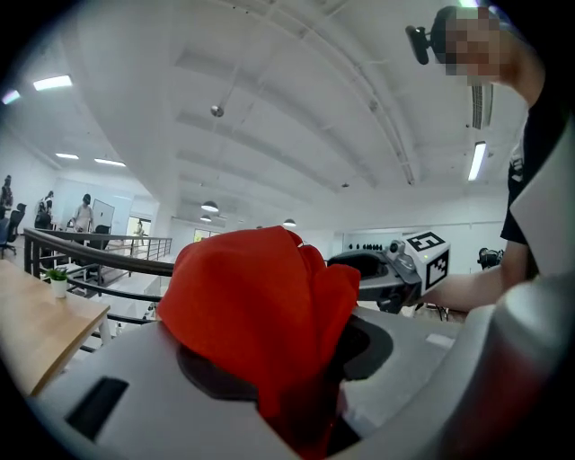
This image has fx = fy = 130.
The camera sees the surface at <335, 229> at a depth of 553 cm.
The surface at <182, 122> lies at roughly 215 cm from the camera.
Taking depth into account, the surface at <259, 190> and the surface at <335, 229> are 354 cm apart.
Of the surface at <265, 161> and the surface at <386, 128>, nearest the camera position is the surface at <386, 128>.
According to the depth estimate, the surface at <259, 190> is 533 cm from the camera.
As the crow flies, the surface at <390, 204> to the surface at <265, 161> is 430 cm.
